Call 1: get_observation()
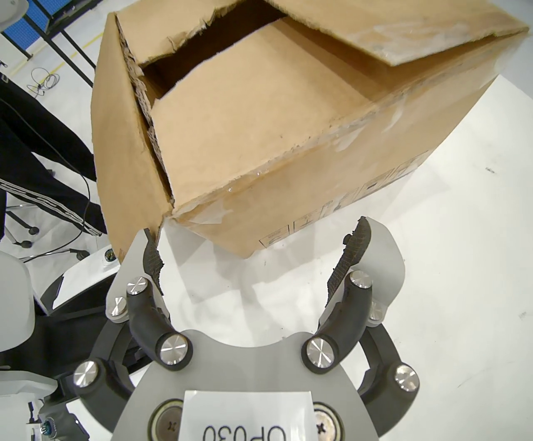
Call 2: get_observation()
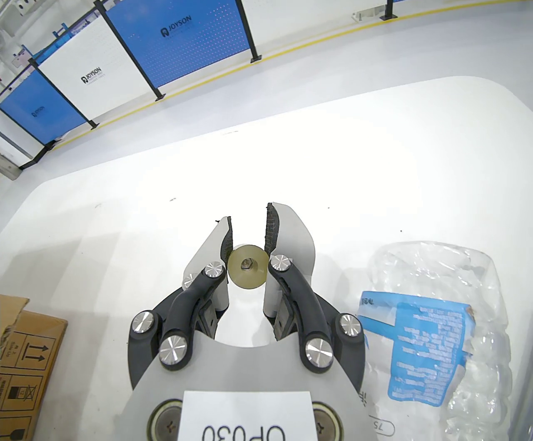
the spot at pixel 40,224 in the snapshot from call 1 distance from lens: 1.430 metres
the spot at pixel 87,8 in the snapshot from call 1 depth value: 0.828 metres
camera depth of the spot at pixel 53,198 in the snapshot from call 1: 0.792 metres
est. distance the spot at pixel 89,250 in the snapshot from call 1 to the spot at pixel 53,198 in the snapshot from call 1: 0.545 metres
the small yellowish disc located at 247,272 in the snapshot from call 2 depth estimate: 0.114 metres
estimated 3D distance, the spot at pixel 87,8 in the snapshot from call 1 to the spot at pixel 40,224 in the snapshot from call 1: 1.419 metres
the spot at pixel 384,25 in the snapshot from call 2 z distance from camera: 1.709 metres
